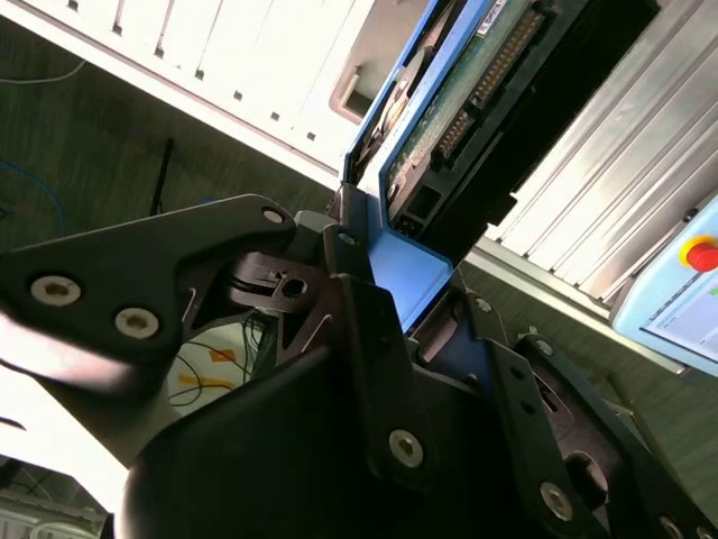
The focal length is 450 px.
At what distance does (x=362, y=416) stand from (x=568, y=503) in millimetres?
37

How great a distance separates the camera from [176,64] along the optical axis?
1.375 ft

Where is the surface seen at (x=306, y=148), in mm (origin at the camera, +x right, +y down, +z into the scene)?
(-52, -122, 458)

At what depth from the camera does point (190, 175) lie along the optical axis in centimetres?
133.0

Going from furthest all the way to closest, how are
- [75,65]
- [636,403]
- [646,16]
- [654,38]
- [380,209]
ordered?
1. [636,403]
2. [75,65]
3. [654,38]
4. [380,209]
5. [646,16]

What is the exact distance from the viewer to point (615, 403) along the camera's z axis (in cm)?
165.7

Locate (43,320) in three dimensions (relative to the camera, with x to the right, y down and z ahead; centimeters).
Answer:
(-4.3, 0.7, 6.0)

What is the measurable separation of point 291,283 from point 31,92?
150.9 centimetres

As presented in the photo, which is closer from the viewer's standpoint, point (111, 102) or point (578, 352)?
point (111, 102)

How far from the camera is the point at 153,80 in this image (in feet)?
1.39

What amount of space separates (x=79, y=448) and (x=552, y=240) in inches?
20.14

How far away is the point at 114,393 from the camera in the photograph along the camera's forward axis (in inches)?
2.58

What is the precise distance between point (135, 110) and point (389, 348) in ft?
4.57

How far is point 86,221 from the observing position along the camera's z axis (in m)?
1.44

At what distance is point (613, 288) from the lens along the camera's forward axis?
0.53m

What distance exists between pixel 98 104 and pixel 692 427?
2504mm

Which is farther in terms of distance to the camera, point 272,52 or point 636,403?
point 636,403

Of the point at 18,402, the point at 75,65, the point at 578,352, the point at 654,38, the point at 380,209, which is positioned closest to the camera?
the point at 18,402

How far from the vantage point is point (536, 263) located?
51.7 cm

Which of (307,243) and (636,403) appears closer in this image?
(307,243)

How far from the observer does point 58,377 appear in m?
0.06

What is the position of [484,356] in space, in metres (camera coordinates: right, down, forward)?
(0.029, 0.021, 0.102)

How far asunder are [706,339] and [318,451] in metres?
0.63
